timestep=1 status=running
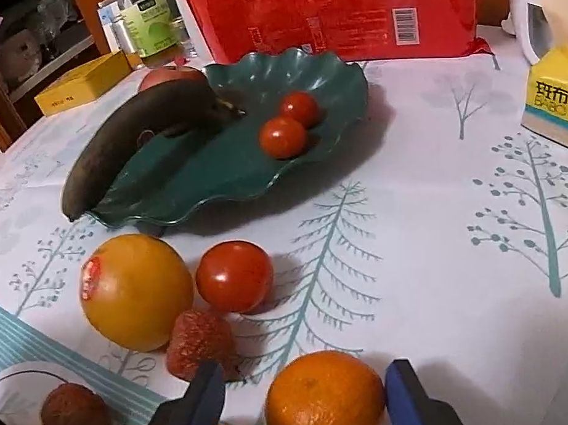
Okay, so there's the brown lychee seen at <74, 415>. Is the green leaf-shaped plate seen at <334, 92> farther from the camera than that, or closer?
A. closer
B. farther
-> B.
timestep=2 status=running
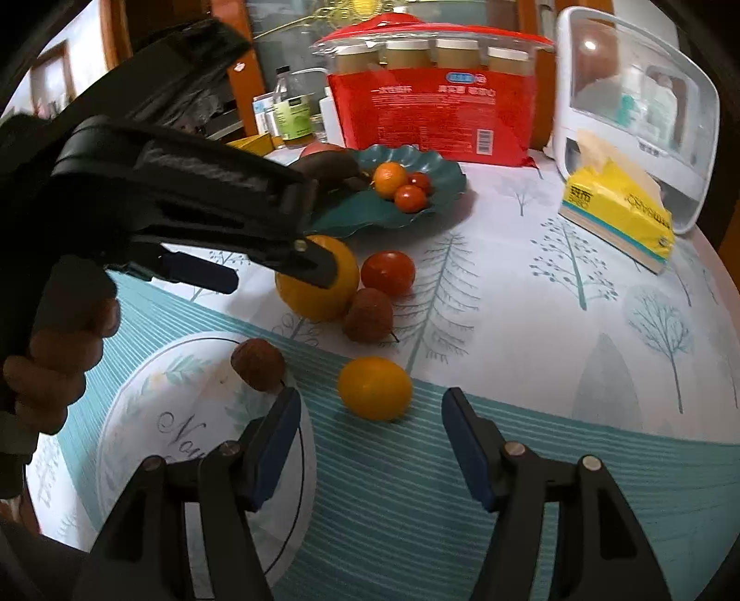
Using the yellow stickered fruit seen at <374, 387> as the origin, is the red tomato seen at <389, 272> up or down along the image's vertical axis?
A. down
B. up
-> B.
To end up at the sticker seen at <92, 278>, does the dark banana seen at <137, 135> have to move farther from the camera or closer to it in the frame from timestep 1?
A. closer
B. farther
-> A.
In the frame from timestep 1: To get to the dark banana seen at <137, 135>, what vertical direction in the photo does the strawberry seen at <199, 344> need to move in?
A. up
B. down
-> A.
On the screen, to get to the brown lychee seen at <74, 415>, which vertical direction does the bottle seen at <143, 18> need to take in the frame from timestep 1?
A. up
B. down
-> B.
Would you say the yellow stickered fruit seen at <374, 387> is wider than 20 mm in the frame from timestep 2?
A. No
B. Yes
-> B.
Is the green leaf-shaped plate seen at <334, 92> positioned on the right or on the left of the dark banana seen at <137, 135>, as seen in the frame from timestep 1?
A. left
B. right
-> B.
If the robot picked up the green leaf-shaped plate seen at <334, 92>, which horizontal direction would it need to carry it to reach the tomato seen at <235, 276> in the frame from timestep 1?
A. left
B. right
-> A.
